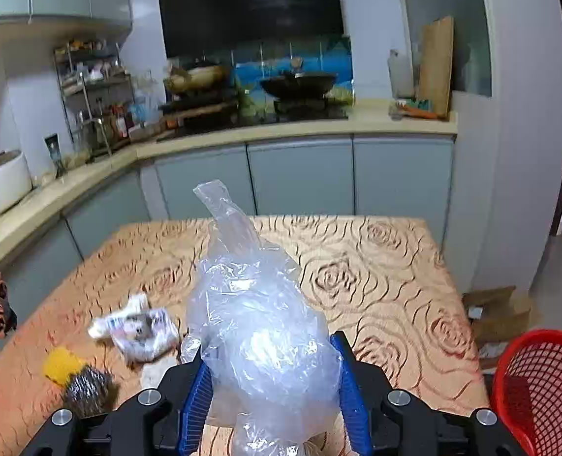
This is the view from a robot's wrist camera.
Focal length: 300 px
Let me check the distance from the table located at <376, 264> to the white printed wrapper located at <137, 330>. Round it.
32 cm
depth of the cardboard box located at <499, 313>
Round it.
83 cm
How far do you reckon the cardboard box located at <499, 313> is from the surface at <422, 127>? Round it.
70 cm
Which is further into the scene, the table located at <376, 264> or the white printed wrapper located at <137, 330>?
The table
